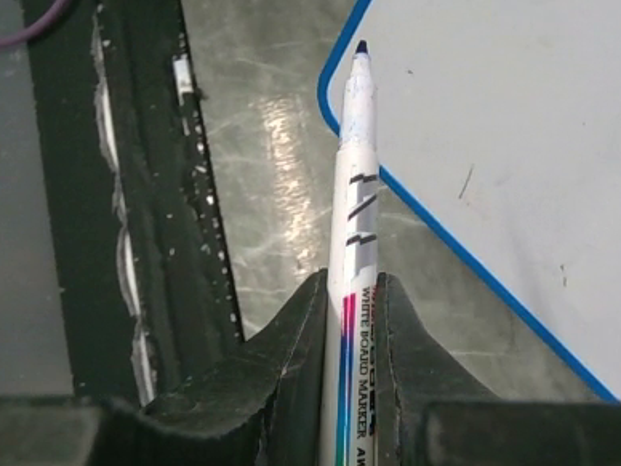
the spot at pixel (597, 317) depth (from camera): 24.8 centimetres
depth at the spot at pixel (61, 303): 44.0 centimetres
depth to the spot at pixel (2, 37): 49.0 centimetres
the spot at pixel (114, 297) camera range: 43.1 centimetres
depth of the spot at pixel (284, 178): 42.1 centimetres
the spot at pixel (231, 415) camera depth: 7.3 centimetres
the spot at pixel (292, 186) camera distance: 41.8 centimetres
